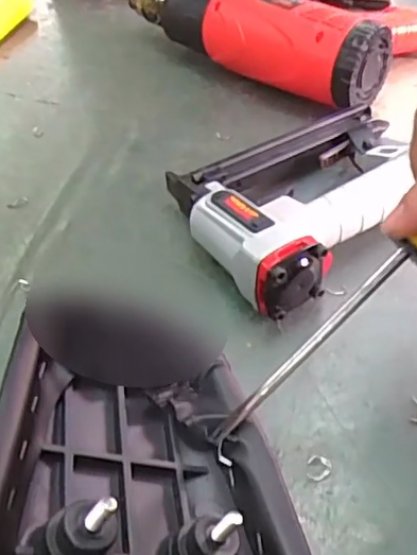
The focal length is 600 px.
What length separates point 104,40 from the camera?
0.631 metres

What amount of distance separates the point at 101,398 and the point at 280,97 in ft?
1.194

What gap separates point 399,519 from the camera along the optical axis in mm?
273

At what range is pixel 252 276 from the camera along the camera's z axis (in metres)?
0.342

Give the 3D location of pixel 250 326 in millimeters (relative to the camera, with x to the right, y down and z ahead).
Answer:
(26, 30, 357)

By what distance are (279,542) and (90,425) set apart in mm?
92

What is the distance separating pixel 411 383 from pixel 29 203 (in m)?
0.295

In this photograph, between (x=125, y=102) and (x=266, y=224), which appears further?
(x=125, y=102)

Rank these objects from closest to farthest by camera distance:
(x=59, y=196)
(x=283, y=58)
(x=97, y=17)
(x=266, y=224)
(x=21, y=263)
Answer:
(x=266, y=224)
(x=21, y=263)
(x=59, y=196)
(x=283, y=58)
(x=97, y=17)

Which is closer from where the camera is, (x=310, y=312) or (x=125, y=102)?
(x=310, y=312)

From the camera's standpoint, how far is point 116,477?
241 millimetres

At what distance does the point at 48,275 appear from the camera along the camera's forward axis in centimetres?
39.4

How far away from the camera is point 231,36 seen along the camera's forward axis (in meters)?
0.535

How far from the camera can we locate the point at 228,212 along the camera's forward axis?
1.183 ft

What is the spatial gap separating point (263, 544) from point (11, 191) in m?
0.329

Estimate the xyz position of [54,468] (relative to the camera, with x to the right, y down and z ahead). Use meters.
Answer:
(-0.060, 0.074, 0.231)

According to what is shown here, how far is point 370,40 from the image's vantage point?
467mm

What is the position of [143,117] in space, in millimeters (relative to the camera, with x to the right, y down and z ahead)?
(-56, -139, 530)

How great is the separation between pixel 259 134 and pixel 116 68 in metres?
0.189

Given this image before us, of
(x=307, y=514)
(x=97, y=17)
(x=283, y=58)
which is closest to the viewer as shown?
(x=307, y=514)

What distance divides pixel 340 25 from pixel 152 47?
0.724 ft

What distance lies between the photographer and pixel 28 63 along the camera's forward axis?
1.960ft

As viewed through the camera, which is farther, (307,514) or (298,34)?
(298,34)
